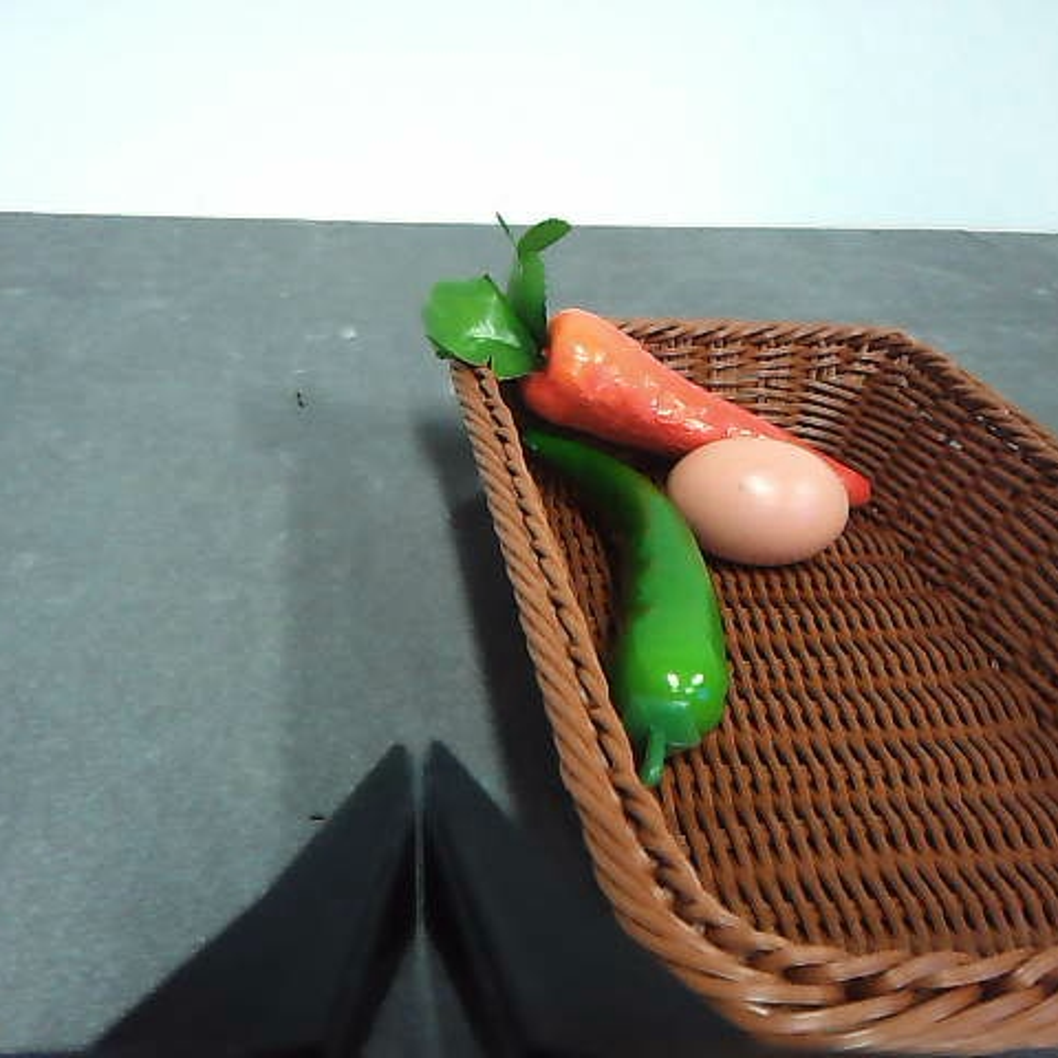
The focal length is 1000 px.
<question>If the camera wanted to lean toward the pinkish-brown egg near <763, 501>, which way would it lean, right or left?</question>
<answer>right</answer>
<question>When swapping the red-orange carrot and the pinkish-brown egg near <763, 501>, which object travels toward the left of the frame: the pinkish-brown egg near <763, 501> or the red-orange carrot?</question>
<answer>the pinkish-brown egg</answer>
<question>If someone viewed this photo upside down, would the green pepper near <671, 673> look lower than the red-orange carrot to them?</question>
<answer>no</answer>
